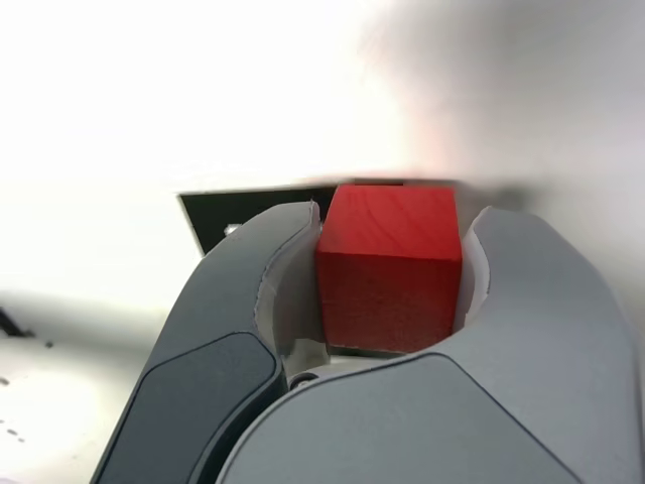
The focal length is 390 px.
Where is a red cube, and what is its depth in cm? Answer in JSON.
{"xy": [388, 266], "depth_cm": 10.5}
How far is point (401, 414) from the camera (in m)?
0.055
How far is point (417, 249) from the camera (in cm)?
10.5
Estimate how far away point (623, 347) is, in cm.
6.1
